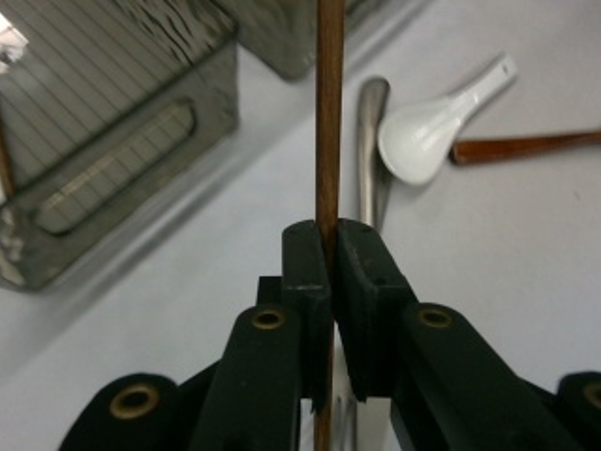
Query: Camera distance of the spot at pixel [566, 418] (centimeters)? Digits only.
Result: 5.6
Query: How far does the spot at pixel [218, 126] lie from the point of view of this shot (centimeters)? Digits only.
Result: 22.0
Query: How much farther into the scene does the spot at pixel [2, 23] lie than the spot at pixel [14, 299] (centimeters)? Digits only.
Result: 4.3
